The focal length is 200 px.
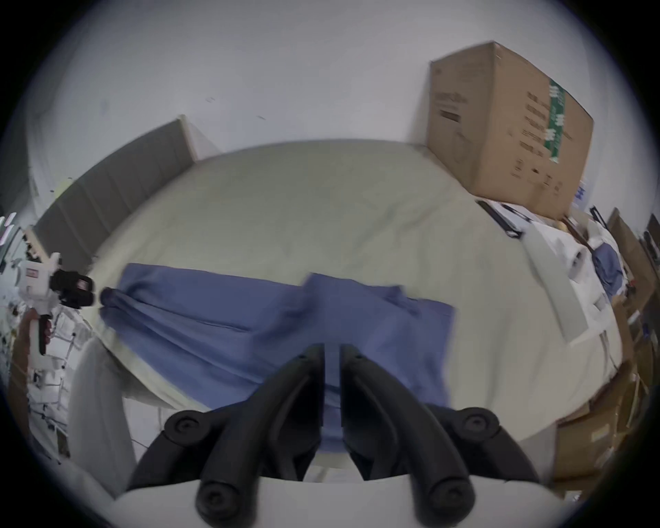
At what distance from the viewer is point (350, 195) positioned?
1.555 feet

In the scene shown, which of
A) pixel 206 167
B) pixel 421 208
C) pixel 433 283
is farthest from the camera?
pixel 206 167

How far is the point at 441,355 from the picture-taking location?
0.20m

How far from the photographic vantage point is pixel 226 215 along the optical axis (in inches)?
18.16

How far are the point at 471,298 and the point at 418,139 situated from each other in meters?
1.00

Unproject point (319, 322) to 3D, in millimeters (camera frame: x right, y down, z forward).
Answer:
(-12, 71, 232)

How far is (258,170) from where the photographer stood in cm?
69.5

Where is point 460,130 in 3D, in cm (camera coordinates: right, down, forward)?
(47.0, -48.3, 49.2)

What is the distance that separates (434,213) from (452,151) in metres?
0.44

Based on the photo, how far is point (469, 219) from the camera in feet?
1.28

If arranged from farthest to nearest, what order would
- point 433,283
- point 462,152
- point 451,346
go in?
point 462,152 → point 433,283 → point 451,346

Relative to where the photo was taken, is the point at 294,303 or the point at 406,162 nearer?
the point at 294,303

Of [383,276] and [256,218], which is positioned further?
[256,218]

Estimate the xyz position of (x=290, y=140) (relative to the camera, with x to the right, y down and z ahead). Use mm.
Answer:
(-229, -720, 977)

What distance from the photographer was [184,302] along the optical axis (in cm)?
26.9

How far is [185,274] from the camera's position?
31.8cm

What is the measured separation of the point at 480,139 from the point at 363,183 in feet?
1.32

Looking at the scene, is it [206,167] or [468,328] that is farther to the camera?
[206,167]

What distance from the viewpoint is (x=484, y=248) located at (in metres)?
0.32

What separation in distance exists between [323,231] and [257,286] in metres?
0.17

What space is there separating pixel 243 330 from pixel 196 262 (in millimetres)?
218

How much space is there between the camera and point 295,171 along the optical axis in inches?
24.70
